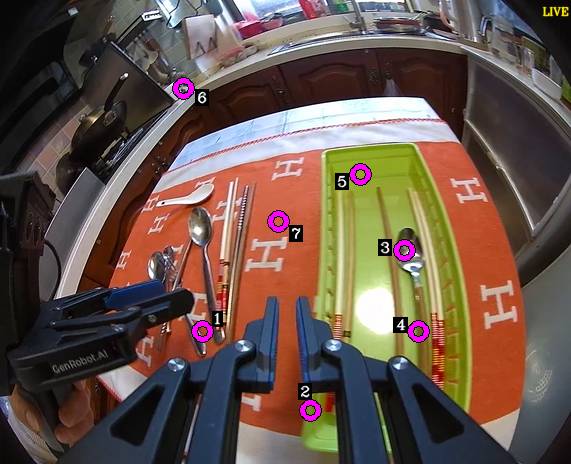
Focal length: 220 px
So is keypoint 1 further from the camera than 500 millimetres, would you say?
no
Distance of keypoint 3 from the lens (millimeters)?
187 millimetres
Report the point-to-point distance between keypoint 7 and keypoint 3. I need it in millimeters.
154 millimetres
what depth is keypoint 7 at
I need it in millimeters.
275 millimetres
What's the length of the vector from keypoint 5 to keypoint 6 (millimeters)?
975 millimetres
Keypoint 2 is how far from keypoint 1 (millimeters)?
161 millimetres
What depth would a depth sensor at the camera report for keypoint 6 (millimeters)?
733 millimetres
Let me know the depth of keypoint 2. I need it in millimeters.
118 millimetres
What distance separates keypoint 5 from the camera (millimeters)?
259 millimetres
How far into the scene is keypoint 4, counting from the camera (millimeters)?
155 millimetres
